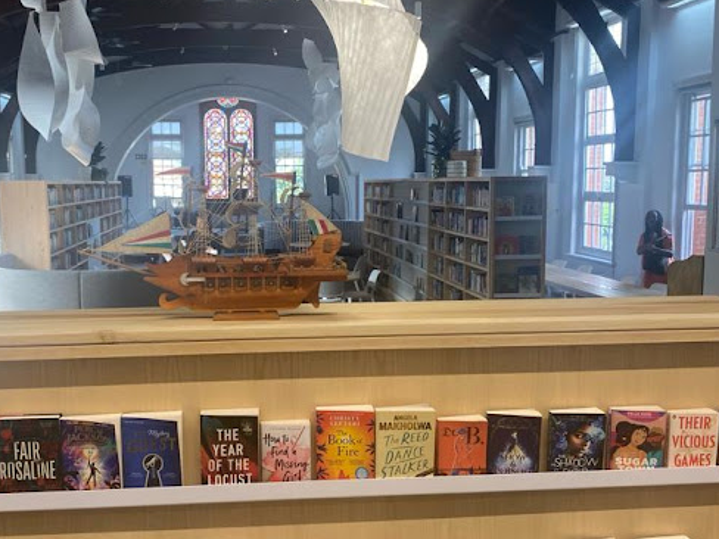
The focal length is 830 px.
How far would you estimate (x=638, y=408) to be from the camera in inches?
87.7

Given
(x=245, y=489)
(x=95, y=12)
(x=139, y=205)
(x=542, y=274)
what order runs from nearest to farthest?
(x=245, y=489) < (x=542, y=274) < (x=95, y=12) < (x=139, y=205)

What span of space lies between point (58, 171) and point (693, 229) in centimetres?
1642

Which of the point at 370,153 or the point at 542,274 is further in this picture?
the point at 542,274

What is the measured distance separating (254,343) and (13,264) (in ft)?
29.4

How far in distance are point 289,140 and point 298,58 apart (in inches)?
179

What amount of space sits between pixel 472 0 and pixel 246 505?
1222cm

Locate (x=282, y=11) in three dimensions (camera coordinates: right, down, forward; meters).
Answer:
(-1.42, -4.71, 15.08)

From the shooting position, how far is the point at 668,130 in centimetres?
975

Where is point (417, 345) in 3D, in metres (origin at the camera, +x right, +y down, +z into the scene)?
(0.15, 0.19, 2.11)

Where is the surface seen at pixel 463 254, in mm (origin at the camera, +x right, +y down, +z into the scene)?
(1151, -171, 9360)

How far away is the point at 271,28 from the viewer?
1830 centimetres

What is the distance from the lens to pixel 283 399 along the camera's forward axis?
2.14 m

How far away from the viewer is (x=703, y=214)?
933cm

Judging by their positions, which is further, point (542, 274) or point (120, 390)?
point (542, 274)

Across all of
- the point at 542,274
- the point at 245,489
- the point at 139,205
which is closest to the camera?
the point at 245,489

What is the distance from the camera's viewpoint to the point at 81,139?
18.3ft

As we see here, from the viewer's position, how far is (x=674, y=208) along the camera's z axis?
974cm

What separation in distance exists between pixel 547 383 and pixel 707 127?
26.6 ft

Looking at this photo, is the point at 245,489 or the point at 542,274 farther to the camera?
the point at 542,274

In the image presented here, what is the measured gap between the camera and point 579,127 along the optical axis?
12051 mm

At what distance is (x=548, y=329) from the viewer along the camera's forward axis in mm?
2163

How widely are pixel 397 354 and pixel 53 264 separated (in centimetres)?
974
